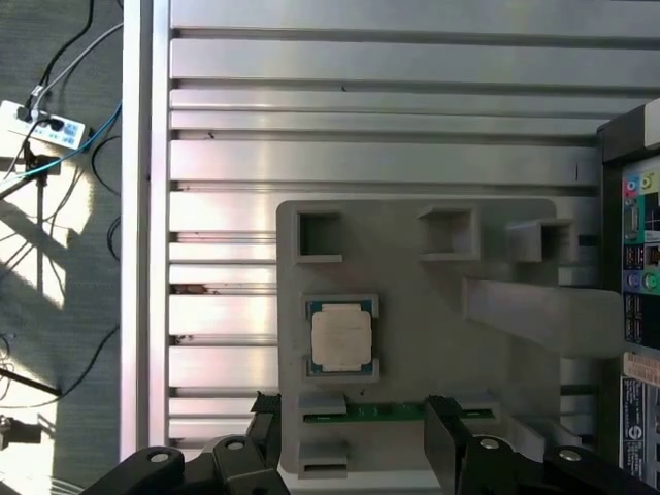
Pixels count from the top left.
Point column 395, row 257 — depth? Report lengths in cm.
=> 31.1
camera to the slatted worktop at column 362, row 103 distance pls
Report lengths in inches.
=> 12.6
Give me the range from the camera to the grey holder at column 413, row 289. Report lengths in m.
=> 0.312
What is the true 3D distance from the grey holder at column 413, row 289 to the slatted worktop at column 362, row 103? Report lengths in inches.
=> 5.9
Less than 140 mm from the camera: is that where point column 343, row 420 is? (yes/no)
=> No
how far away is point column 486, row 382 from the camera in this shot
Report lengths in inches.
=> 12.4
